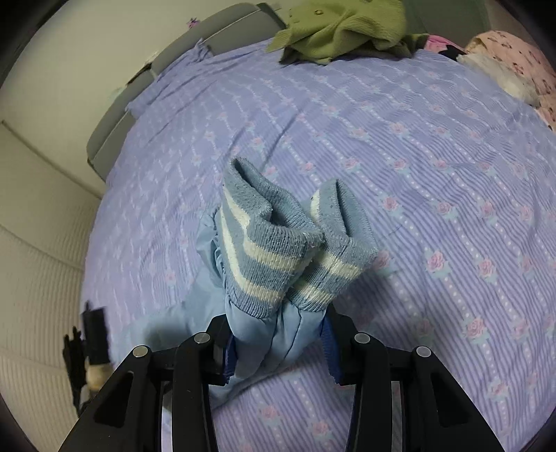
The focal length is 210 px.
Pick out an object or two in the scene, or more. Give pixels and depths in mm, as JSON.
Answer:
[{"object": "bed", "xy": [434, 146], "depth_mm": 212}, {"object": "pants", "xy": [263, 333], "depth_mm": 86}, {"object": "grey headboard", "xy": [136, 90], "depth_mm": 984}]

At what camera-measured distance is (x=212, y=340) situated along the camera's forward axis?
0.076m

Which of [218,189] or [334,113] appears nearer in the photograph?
[334,113]

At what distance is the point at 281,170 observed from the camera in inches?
12.42

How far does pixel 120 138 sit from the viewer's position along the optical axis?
3.658ft

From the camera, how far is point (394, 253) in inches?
7.82

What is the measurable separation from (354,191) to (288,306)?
7.91 inches

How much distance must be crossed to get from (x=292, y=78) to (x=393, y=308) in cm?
55.4

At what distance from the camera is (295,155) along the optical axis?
12.36 inches

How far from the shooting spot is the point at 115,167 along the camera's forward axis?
110.0 cm

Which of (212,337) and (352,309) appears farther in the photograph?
(352,309)

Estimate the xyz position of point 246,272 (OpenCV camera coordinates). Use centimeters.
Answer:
(-1.2, 1.2, 7.3)

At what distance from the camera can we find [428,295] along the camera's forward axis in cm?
16.7

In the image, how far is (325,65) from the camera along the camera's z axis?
0.414m

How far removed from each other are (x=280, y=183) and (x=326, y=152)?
8.2 cm

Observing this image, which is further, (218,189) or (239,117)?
(239,117)

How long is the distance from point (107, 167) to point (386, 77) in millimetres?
1836

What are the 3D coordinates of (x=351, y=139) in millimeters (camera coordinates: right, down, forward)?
(104, -146, 277)
